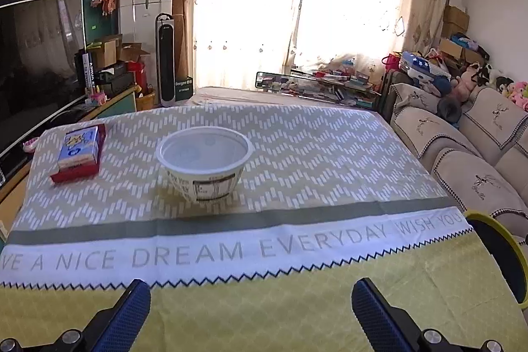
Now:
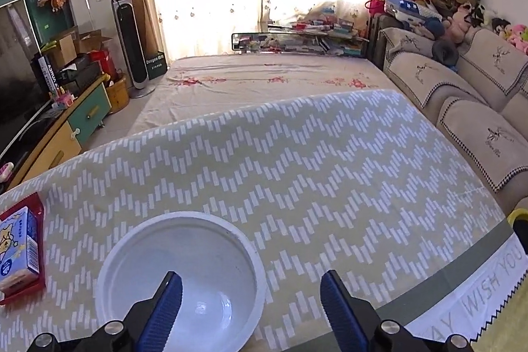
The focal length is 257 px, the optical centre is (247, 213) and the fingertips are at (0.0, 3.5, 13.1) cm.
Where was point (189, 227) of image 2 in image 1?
[217, 135]
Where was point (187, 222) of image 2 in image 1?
[217, 132]
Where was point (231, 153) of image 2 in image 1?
[243, 125]
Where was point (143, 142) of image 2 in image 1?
[188, 109]
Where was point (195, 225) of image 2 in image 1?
[221, 135]
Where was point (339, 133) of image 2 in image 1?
[316, 127]
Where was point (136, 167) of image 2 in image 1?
[181, 121]
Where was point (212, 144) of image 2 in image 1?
[232, 118]
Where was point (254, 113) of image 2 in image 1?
[261, 107]
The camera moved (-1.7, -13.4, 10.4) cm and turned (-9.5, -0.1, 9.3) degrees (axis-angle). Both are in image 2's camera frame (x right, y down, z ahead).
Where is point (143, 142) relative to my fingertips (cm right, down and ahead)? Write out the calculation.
In image 1: (188, 109)
Lens distortion: too large to triangulate
Depth ~ 24.1 cm
Right of the camera ~ -10.7 cm
Down from the camera ~ -7.4 cm
Offset = (right, down, depth) - fingertips = (-10.7, -7.4, 24.1) - (0.0, 3.5, 13.1) = (-10.7, -10.9, 11.0) cm
Between the fingers? no
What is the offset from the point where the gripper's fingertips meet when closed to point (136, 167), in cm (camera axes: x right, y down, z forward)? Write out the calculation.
In image 1: (181, 121)
Lens distortion: too large to triangulate
Depth ~ 23.3 cm
Right of the camera ~ -10.9 cm
Down from the camera ~ -4.5 cm
Offset = (right, down, depth) - fingertips = (-10.9, -4.5, 23.3) - (0.0, 3.5, 13.1) = (-10.9, -8.0, 10.2) cm
Between the fingers? no
